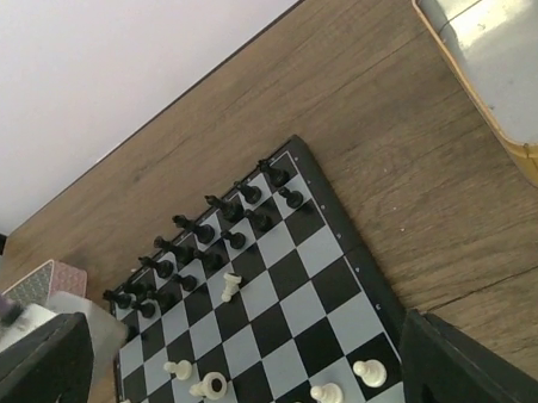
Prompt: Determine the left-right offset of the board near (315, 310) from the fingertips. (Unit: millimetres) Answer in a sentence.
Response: Taken left-right from the claw, the board is located 53 mm right.

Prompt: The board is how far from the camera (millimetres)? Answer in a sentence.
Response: The range from the camera to the board is 340 mm.

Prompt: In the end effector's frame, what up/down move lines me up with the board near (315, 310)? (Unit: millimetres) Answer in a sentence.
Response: The TCP, moving up or down in gripper coordinates to center on the board near (315, 310), needs to go 161 mm down.

